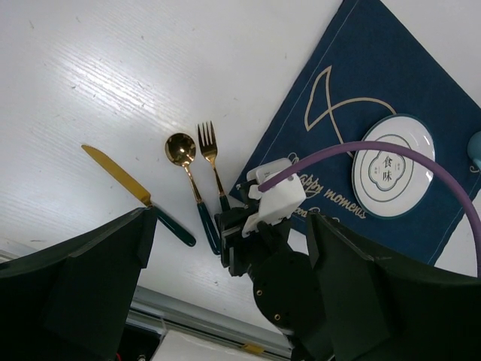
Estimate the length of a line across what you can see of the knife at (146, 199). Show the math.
Real span ≈ 19.1 cm
Opposite edges: (88, 145), (194, 244)
Span in the image = √((194 − 88)² + (244 − 145)²) = 145 px
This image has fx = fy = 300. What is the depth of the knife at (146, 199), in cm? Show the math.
Distance from the camera = focal length × real span ÷ span in the image = 300 × 19.1 ÷ 145 = 39.5 cm
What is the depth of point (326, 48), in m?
0.433
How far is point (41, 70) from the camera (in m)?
0.336
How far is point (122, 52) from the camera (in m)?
0.357
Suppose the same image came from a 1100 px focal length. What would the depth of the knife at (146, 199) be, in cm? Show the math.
Distance from the camera = focal length × real span ÷ span in the image = 1100 × 19.1 ÷ 145 = 144.9 cm
